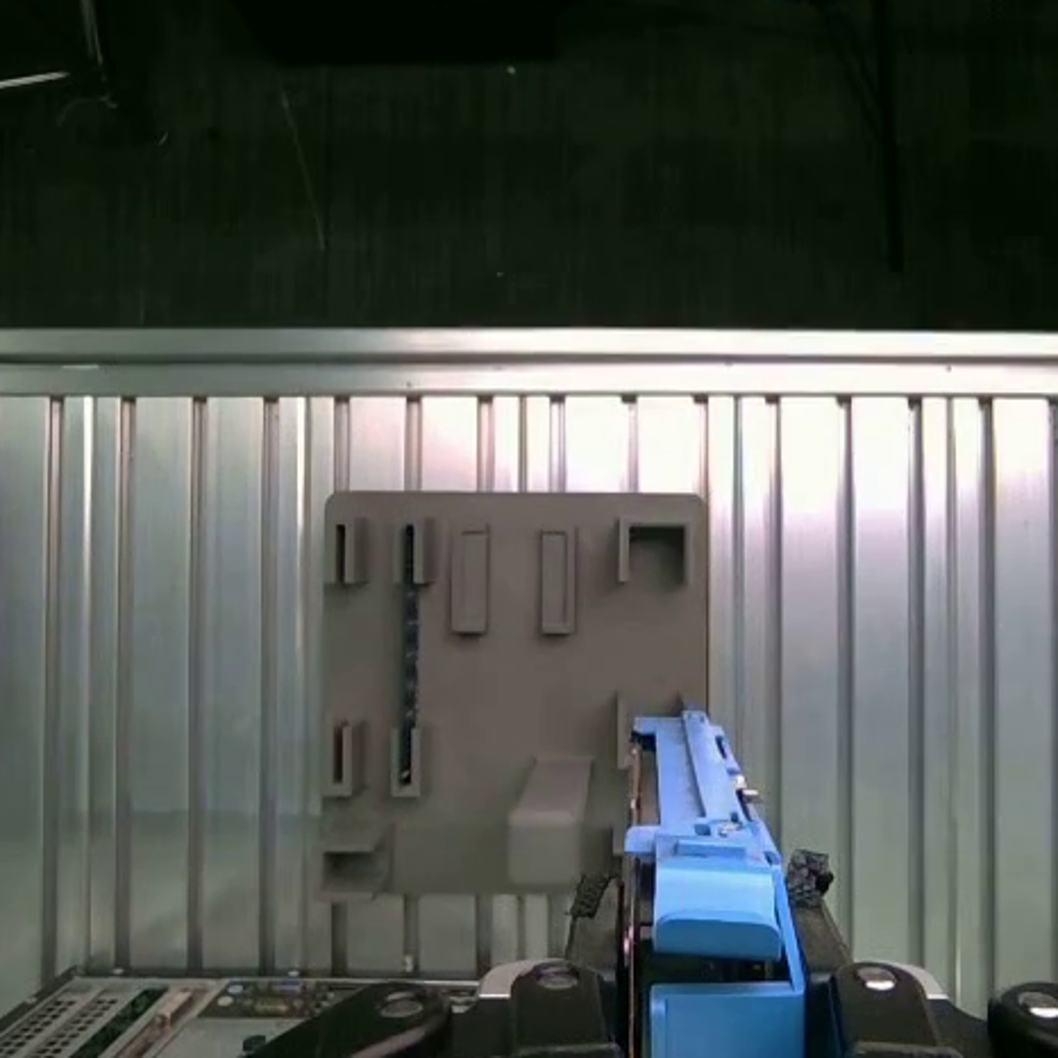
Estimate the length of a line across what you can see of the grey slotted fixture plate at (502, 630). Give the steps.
Real size ≈ 20.3 cm
Edge pixels: (324, 695), (701, 698)
Apparent size = √((701 - 324)² + (698 - 695)²) = 377 px
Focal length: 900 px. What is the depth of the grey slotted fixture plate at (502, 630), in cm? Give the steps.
Depth = focal length · real size / apparent size = 900 · 20.3 / 377 = 48.5 cm
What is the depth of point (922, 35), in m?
1.32
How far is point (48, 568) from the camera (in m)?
0.49
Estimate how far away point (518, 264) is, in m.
1.30
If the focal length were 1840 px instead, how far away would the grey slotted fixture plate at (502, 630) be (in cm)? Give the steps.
Depth = focal length · real size / apparent size = 1840 · 20.3 / 377 = 99.1 cm
